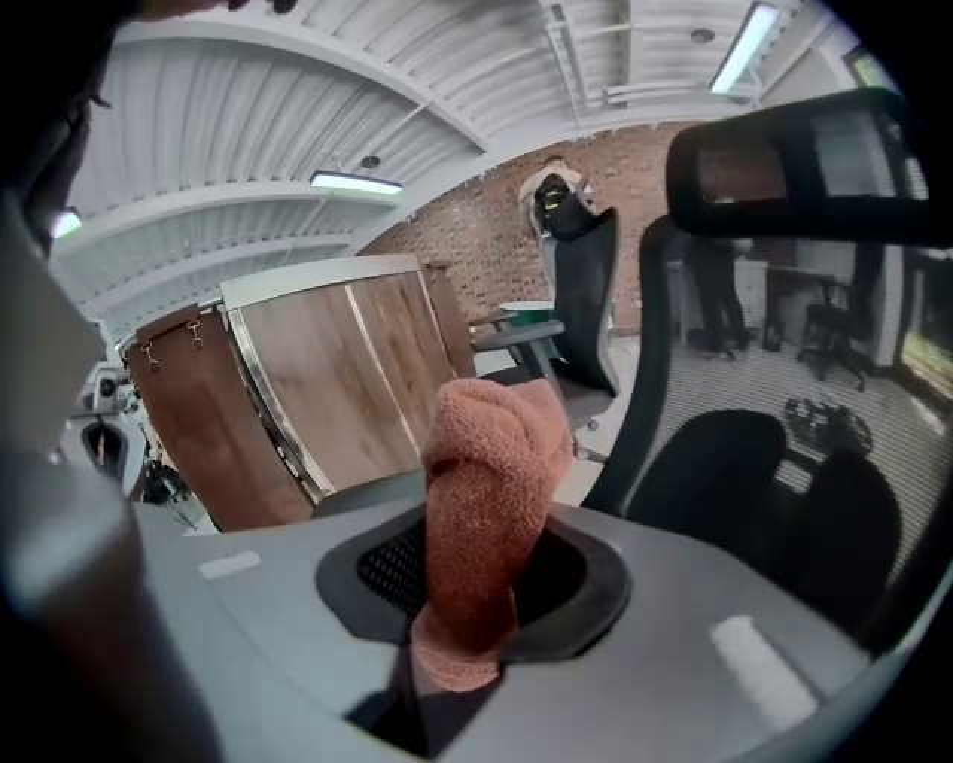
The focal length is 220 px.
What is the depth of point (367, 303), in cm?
70.6
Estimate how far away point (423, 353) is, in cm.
92.9
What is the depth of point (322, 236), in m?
3.028
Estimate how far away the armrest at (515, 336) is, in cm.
52.8
